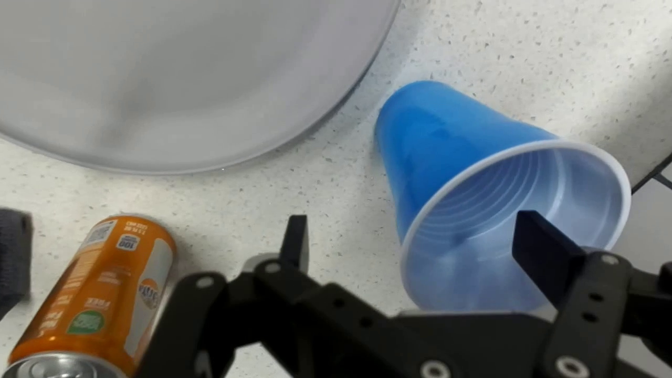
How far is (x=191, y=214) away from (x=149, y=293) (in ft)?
0.197

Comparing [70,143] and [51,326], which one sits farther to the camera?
[70,143]

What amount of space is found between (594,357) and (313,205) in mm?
214

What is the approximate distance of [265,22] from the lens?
0.660 ft

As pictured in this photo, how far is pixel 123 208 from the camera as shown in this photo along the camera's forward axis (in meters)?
0.255

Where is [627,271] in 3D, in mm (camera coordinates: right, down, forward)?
(80, 24, 106)

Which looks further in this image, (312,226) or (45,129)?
(312,226)

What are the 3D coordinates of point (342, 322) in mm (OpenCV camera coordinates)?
(1, 29, 82)

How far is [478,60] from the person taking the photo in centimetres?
23.2

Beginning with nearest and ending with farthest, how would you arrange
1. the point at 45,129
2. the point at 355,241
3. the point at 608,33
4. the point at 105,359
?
1. the point at 105,359
2. the point at 45,129
3. the point at 608,33
4. the point at 355,241

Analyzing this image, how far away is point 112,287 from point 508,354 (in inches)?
8.04

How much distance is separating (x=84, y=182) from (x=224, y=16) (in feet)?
0.458

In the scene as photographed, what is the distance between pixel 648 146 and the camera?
0.284m

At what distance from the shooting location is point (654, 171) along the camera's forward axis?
298 mm

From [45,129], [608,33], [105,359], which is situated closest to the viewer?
[105,359]

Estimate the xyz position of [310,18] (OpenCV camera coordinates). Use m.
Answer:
(-0.015, -0.088, 0.202)

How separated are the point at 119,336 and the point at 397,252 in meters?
0.197

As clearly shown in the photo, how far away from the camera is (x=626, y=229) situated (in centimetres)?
32.8

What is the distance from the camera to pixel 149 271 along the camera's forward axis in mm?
232

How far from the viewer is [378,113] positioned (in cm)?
24.2

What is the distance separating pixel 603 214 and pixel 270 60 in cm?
17.7

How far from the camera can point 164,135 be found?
22.4 centimetres

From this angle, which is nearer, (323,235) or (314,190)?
(314,190)
